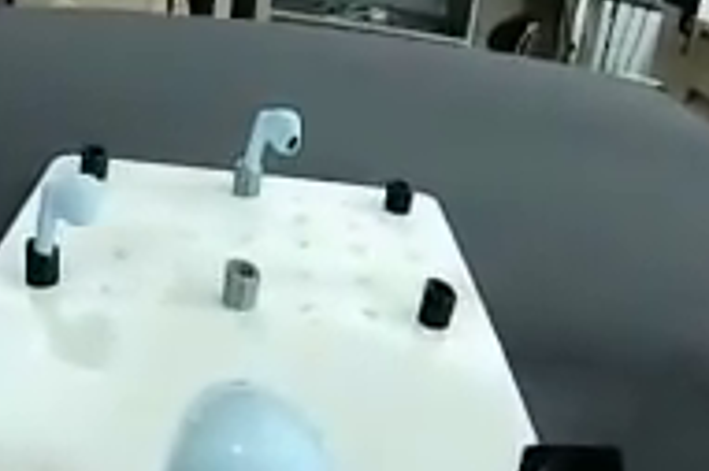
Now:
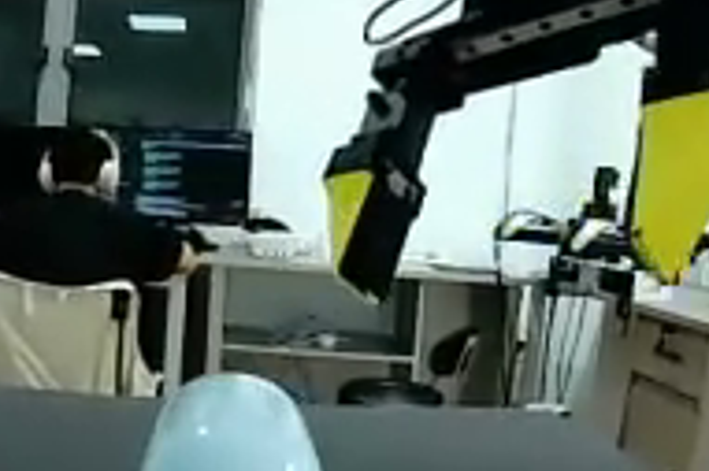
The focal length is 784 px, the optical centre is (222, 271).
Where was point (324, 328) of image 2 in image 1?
[376, 2]
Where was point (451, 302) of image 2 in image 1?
out of view
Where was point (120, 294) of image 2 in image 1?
out of view
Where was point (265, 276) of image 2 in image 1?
out of view
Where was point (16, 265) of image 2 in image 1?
out of view
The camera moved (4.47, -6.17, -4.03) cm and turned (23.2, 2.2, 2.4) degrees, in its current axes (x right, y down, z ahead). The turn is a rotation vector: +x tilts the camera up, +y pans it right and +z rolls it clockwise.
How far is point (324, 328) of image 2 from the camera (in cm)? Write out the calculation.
In image 1: (376, 2)
Lens distortion: too large to triangulate
Depth ≈ 284.5 cm
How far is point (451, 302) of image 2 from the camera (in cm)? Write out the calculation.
In image 1: out of view, so can't triangulate
Depth ≈ 267.4 cm
